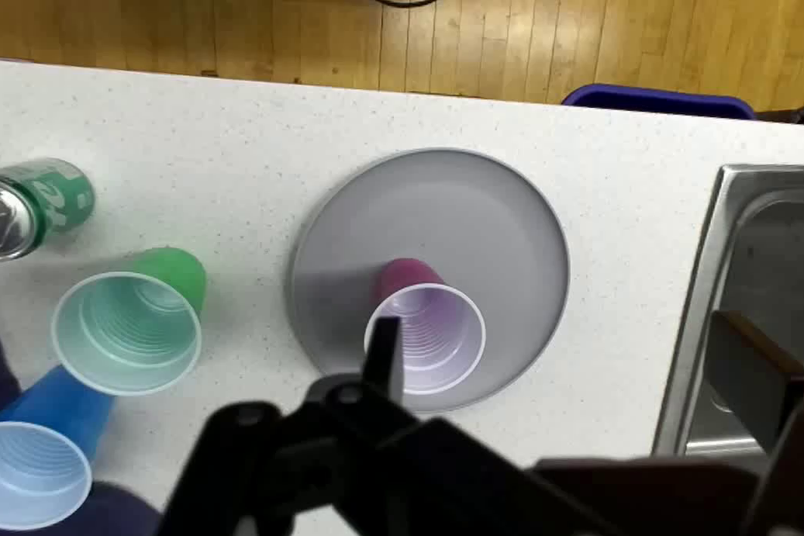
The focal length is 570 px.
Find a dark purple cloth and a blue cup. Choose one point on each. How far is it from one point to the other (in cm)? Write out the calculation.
Dark purple cloth: pixel (107, 530), depth ≈ 54.7 cm
Blue cup: pixel (21, 456), depth ≈ 44.0 cm
Offset across the image ≈ 10.4 cm
Depth offset = 54.7 − 44.0 = 10.7 cm
Distance = √(offset across the image² + depth offset²) = √(10.4² + 10.7²) = 14.9 cm
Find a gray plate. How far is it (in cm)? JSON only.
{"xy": [438, 206], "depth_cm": 51.7}
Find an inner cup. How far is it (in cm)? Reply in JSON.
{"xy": [128, 336], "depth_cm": 43.9}
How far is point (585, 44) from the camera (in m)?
1.47
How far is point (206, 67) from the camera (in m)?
1.30
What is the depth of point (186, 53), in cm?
128.7
